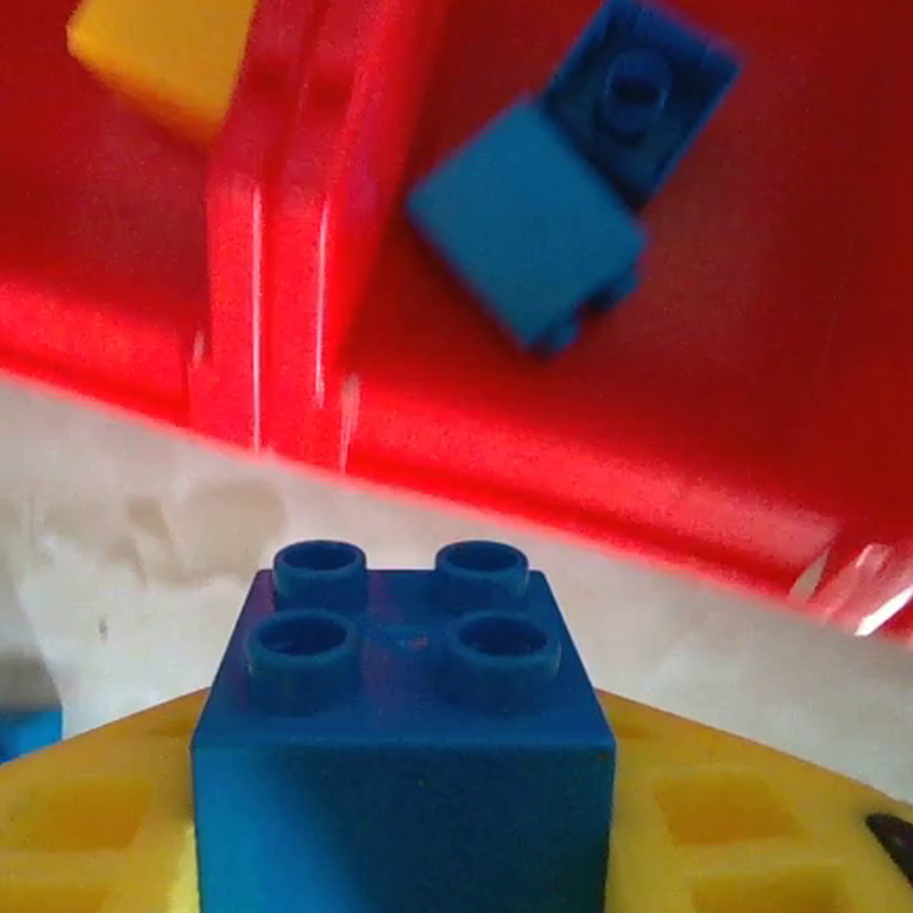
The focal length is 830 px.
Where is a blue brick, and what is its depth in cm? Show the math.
Pixel: (401, 713)
Endpoints: (197, 726), (610, 726)
Apparent size = 610 − 197 = 413 px
Actual size ≈ 3.0 cm
Depth = focal length × actual size ÷ apparent size = 830 × 3.0 ÷ 413 = 6.0 cm
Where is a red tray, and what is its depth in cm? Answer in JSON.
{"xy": [277, 348], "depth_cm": 14.0}
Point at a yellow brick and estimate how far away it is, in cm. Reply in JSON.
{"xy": [160, 24], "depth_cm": 17.0}
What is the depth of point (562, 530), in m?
0.158
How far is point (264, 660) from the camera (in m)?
0.062
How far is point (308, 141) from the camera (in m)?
0.120
